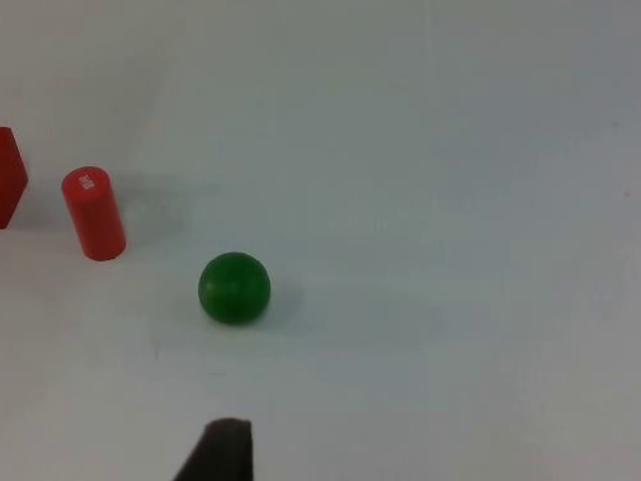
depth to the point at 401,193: 0.550 m
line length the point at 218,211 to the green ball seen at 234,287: 0.102 m
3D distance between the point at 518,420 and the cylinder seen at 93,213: 0.275 m
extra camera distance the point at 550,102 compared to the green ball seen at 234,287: 0.178 m
